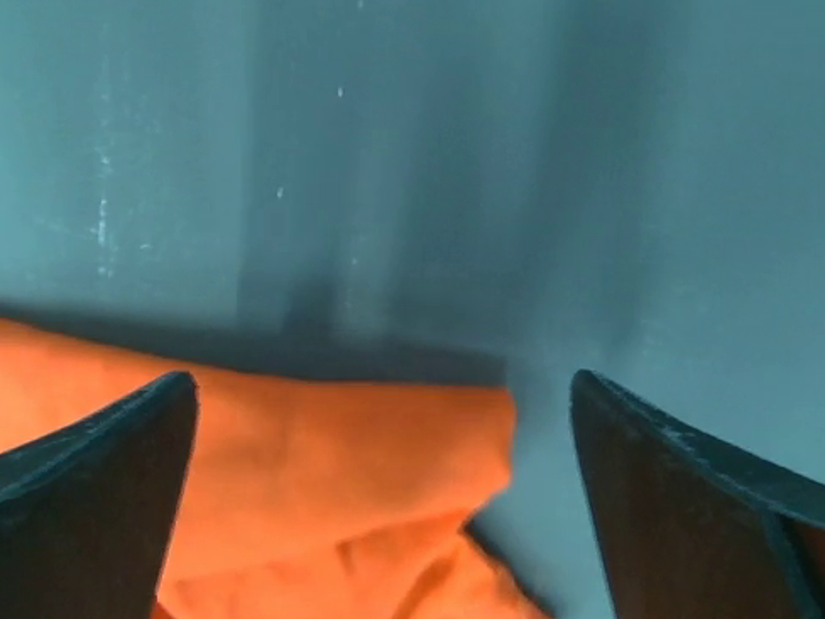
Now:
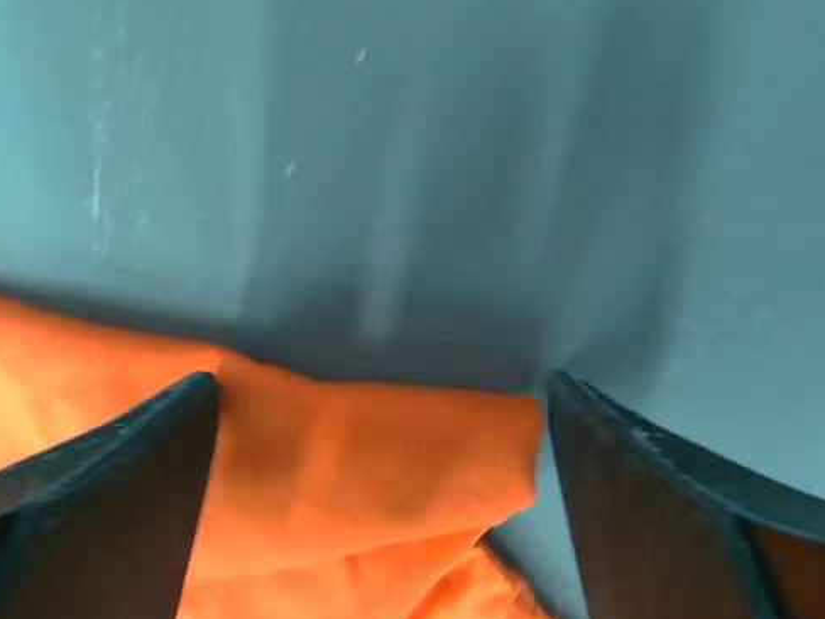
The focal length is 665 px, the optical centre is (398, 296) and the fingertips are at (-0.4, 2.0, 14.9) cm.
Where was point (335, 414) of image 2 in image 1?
[328, 414]
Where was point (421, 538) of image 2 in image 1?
[409, 526]
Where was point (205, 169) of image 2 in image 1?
[203, 195]
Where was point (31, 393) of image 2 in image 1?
[41, 406]
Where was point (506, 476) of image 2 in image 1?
[484, 464]
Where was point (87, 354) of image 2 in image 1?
[90, 370]
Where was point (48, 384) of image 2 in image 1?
[56, 398]
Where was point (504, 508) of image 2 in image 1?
[483, 495]
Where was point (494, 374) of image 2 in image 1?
[474, 371]
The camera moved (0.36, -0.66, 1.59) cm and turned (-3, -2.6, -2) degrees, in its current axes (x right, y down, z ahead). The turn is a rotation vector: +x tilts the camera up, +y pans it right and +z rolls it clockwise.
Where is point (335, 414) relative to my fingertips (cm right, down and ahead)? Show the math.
In image 1: (328, 414)
Lens distortion: small
Without the rotation = (328, 414) rotated by (3, 2.6, 2) degrees = (355, 376)
Disparity in y = 376 − 414 = -38 px
Pixels from centre = 376 − 296 = 80 px
Depth = (focal length × move down − pixels from centre × move ahead) / disparity = (665 × (-0.66) − 80 × 1.59) / (-38) = (-438.9 − 127.2) / (-38) = -566.1 / (-38) = 14.9 cm
Right of the camera = (x − centre x) × depth / focal length = (335 − 398) × 14.9 / 665 = -1.4 cm
Down from the camera = (y − centre y) × depth / focal length = (414 − 296) × 14.9 / 665 = 2.6 cm
From the fingertips = (right, down, depth) − fingertips = (-1.4, 2.6, 14.9) − (-0.4, 2.0, 14.9) = (-1.0, 0.6, 0.0) cm
Between the fingers? yes
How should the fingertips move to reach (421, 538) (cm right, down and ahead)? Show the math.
In image 1: (409, 526)
Lens distortion: small
Without the rotation = (409, 526) rotated by (3, 2.6, 2) degrees = (431, 489)
Disparity in y = 489 − 538 = -49 px
Pixels from centre = 489 − 296 = 193 px
Depth = (focal length × move down − pixels from centre × move ahead) / disparity = (665 × (-0.66) − 193 × 1.59) / (-49) = (-438.9 − 306.87) / (-49) = -745.77 / (-49) = 15.2 cm
Right of the camera = (x − centre x) × depth / focal length = (421 − 398) × 15.2 / 665 = 0.5 cm
Down from the camera = (y − centre y) × depth / focal length = (538 − 296) × 15.2 / 665 = 5.5 cm
From the fingertips = (right, down, depth) − fingertips = (0.5, 5.5, 15.2) − (-0.4, 2.0, 14.9) = (0.9, 3.5, 0.3) cm
Between the fingers? no
